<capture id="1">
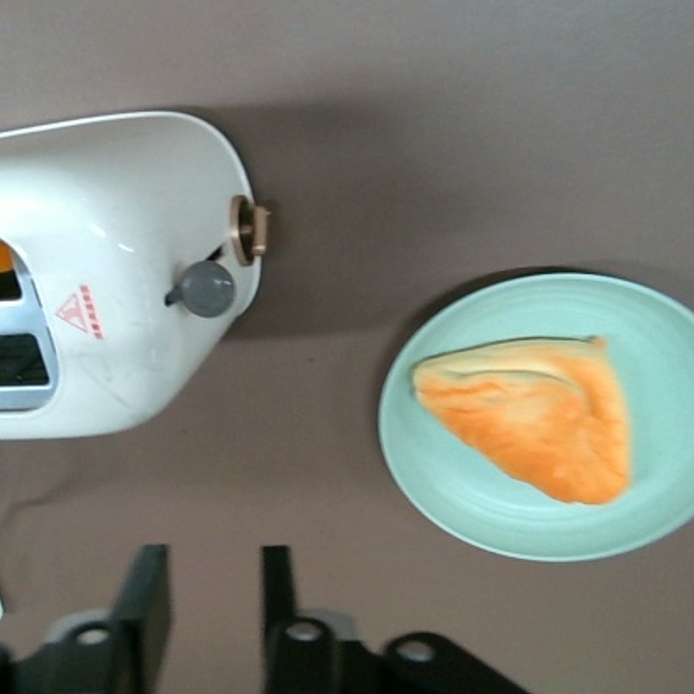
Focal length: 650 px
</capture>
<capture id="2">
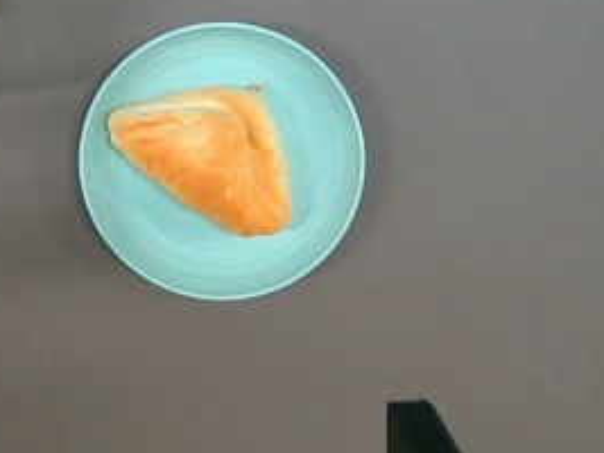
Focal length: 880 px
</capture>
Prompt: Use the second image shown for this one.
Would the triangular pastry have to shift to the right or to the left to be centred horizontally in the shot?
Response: right

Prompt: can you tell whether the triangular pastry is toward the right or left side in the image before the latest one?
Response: right

